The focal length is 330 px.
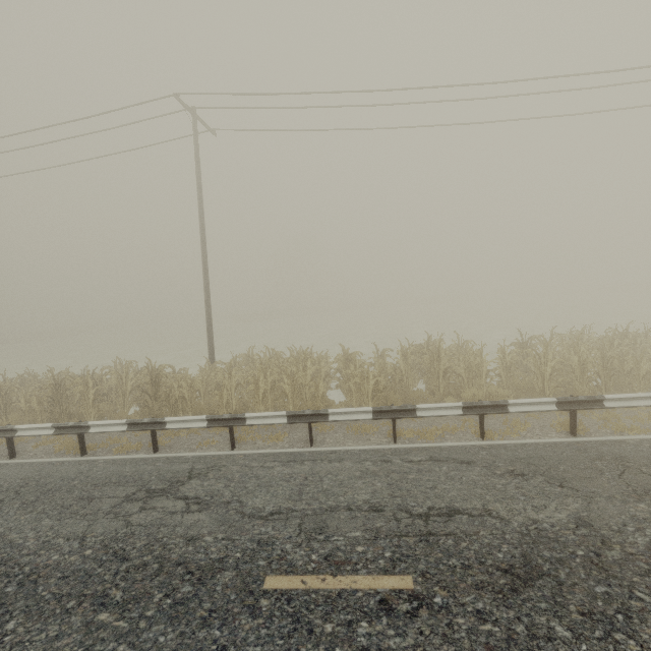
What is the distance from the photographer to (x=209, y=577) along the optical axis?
4082 mm

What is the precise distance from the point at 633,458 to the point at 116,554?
8.80 metres

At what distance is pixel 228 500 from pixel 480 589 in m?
3.98

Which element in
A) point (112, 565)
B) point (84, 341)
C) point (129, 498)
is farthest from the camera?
point (84, 341)

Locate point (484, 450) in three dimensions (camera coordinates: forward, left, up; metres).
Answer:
(6.82, -3.34, -2.61)

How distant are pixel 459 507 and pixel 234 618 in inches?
134

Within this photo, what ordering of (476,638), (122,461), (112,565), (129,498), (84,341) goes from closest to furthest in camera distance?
(476,638) < (112,565) < (129,498) < (122,461) < (84,341)

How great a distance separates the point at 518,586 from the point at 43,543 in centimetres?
658

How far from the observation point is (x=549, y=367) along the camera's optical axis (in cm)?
920

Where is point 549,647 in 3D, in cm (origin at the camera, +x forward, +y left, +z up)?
(301, -207, -298)

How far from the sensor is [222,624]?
348 cm

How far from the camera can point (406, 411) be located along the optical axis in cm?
750

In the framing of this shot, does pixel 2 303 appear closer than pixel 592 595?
No

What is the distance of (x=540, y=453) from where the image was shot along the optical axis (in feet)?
21.3

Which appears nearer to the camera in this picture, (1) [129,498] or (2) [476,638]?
(2) [476,638]

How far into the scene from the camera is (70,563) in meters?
4.51

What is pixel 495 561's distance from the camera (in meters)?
3.96

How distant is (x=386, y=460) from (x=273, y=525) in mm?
2706

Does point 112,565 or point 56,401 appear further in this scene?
point 56,401

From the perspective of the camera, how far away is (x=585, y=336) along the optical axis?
40.5ft

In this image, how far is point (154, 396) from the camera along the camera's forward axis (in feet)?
34.9

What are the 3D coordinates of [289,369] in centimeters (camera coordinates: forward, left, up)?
(1048, 116, -142)
